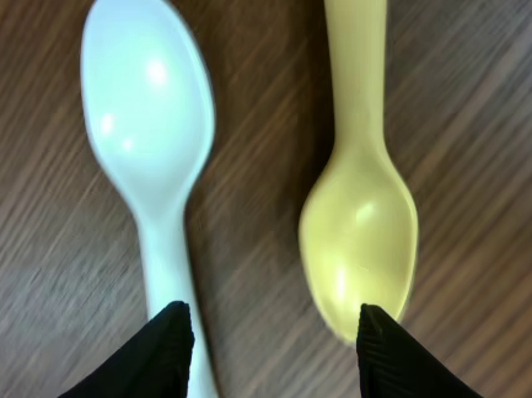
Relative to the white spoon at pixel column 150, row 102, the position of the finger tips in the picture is lower.
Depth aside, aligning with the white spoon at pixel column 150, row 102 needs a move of 3.0 centimeters to the left and 4.7 centimeters up.
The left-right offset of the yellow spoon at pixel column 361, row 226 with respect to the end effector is 2.4 centimeters to the right.
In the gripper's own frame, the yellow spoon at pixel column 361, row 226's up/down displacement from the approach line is 1.4 centimeters up.
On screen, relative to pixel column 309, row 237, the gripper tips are lower.
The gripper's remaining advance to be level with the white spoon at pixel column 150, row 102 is 2.5 centimeters.
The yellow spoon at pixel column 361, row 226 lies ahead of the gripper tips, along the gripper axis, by 2.0 centimeters.
